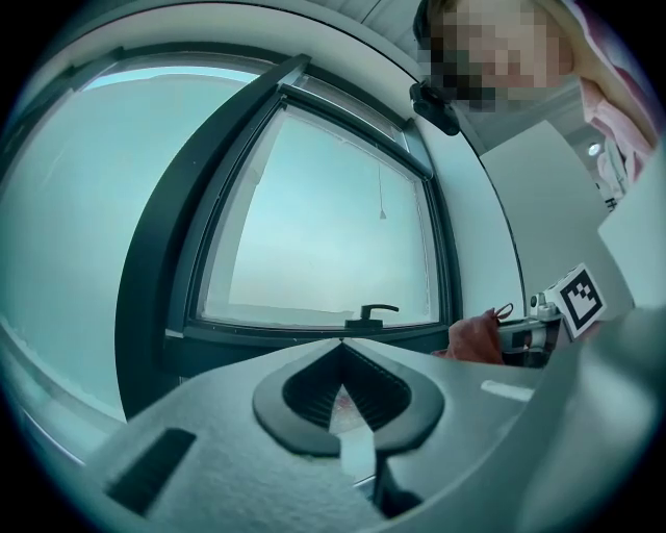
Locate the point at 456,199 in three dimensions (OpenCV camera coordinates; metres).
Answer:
(0.587, -0.314, 0.632)

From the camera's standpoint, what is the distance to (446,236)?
2.078 feet

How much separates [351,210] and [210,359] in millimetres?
547

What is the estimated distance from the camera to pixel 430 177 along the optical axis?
2.370 feet

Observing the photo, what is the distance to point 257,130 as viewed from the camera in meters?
0.340

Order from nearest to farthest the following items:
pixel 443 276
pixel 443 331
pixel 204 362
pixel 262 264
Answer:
pixel 204 362 → pixel 262 264 → pixel 443 331 → pixel 443 276

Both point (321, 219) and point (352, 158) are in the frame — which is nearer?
point (321, 219)

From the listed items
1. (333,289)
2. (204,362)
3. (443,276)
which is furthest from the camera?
(443,276)

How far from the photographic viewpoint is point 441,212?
0.666 meters

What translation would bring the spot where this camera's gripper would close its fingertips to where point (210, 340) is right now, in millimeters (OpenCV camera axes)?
(-219, 77, 99)

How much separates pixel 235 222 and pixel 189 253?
15.3 centimetres

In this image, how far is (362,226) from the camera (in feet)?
1.756

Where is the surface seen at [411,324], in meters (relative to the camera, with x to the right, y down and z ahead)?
(0.261, 0.211, 0.497)

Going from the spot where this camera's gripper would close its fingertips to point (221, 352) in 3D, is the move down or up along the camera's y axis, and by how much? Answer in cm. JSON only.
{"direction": "down", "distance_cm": 10.1}

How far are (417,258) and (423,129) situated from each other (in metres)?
0.945

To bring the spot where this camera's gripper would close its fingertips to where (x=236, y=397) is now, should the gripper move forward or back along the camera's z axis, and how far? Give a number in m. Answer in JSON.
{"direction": "back", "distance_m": 0.066}

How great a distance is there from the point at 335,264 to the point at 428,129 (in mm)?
1137

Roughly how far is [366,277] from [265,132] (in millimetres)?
590

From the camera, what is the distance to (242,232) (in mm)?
349

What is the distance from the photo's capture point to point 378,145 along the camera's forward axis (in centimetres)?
59.1

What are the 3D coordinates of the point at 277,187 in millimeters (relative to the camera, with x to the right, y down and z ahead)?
(-172, -222, 421)

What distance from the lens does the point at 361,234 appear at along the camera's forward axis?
0.523m

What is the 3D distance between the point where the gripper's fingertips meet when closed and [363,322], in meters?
0.311

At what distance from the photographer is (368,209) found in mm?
572

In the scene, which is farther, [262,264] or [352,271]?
[352,271]

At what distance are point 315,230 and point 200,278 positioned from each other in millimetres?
308

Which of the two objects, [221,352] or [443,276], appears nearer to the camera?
[221,352]
